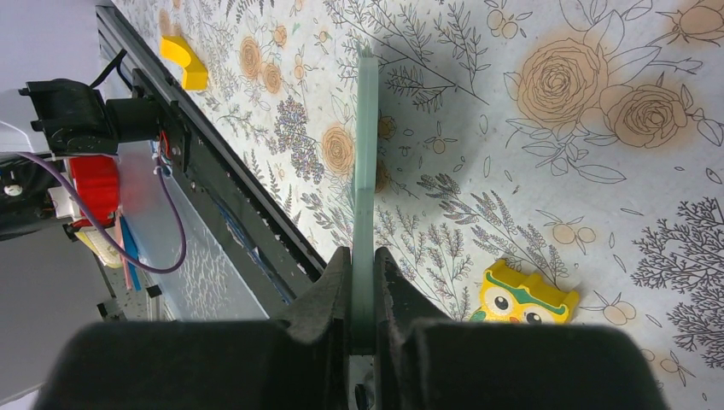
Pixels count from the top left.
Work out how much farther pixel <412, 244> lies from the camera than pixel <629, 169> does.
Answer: 105 millimeters
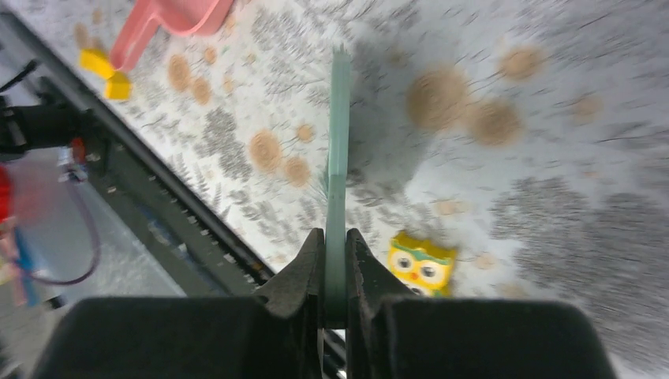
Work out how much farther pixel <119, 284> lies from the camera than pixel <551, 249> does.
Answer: 357 millimeters
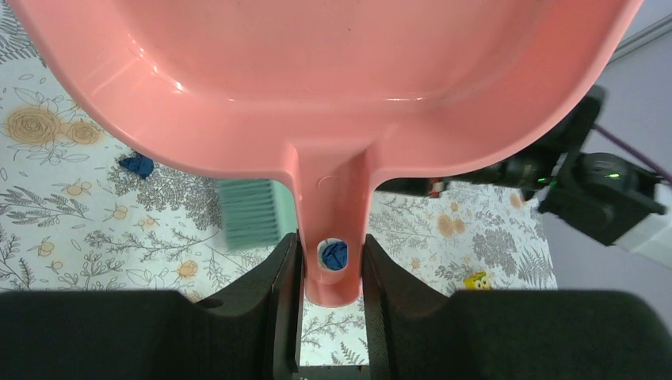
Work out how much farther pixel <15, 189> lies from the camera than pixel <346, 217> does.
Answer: 200 millimeters
